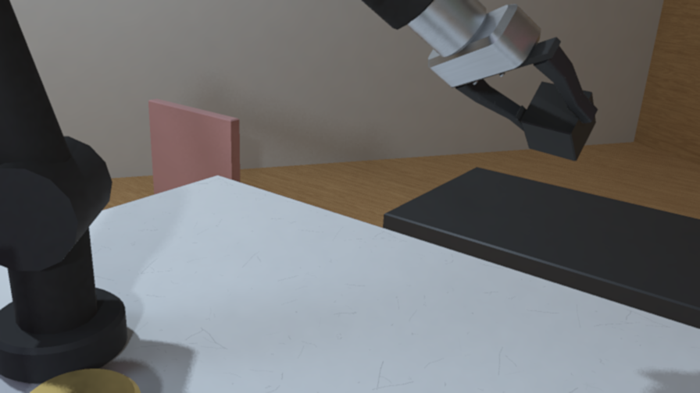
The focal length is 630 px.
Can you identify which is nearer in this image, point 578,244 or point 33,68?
point 33,68

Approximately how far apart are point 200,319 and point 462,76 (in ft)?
1.133

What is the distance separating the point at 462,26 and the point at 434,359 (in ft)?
0.981

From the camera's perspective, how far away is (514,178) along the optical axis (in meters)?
1.964

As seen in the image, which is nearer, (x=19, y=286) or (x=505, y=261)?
(x=19, y=286)

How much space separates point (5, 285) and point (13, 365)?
0.189 metres

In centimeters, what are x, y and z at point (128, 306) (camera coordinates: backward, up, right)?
(-63.7, -11.2, -22.5)

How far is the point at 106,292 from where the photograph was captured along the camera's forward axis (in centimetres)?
59.4

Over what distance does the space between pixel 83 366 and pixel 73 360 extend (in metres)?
0.011

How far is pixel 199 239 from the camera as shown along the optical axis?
0.797 meters

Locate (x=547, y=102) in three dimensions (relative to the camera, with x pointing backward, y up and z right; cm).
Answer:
(-51.3, 7.7, 16.1)

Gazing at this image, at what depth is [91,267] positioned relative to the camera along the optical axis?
0.543m

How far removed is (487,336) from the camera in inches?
24.33

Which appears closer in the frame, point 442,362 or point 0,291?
point 442,362

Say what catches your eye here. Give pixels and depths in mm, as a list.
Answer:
- cube (555, 124): 500 mm

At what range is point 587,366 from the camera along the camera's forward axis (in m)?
0.579

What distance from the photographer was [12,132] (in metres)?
0.466

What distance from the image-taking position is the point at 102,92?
271.2 centimetres
